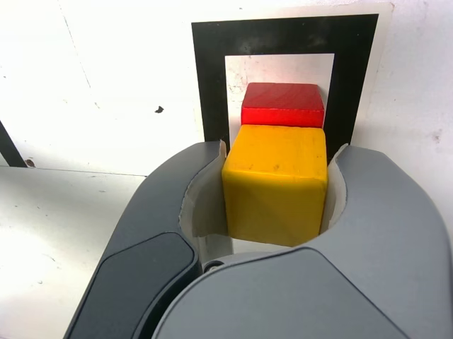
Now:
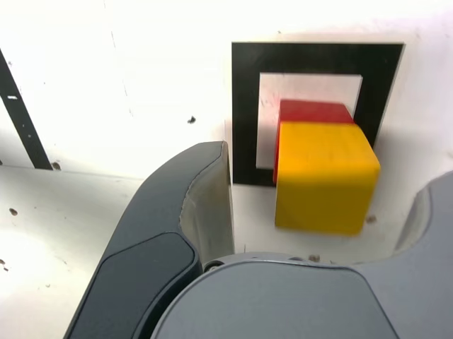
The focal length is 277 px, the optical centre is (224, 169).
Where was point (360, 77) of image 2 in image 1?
[333, 54]
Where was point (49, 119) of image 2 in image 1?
[16, 114]
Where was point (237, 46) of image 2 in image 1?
[198, 28]
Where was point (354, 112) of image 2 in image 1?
[328, 97]
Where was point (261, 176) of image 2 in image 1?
hidden
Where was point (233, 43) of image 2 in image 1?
[193, 24]
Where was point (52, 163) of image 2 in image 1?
[25, 160]
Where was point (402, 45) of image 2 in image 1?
[377, 15]
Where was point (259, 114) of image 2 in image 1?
[228, 100]
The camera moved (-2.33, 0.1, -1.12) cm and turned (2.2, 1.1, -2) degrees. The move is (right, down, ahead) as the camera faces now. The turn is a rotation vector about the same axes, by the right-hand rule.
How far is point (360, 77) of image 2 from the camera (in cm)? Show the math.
Match in image 1: (333, 54)
Lens distortion: small
Corrected for the turn = (333, 54) rotated by (-2.2, -1.1, 2) degrees = (329, 71)
Parallax in x = 329 - 360 = -31 px
Pixels from centre = 329 - 224 = 105 px
Depth = (focal length * move right - pixels from centre * move ahead) / parallax = (277 * (-2.33) - 105 * (-1.12)) / (-31) = (-645.41 - (-117.6)) / (-31) = -527.81 / (-31) = 17.0 cm
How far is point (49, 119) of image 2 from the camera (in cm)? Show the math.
Match in image 1: (16, 114)
Lens distortion: small
Corrected for the turn = (16, 114) rotated by (-2.2, -1.1, 2) degrees = (11, 117)
Parallax in x = 11 - 49 = -38 px
Pixels from centre = 11 - 224 = -213 px
Depth = (focal length * move right - pixels from centre * move ahead) / parallax = (277 * (-2.33) - (-213) * (-1.12)) / (-38) = (-645.41 - 238.56) / (-38) = -883.97 / (-38) = 23.3 cm
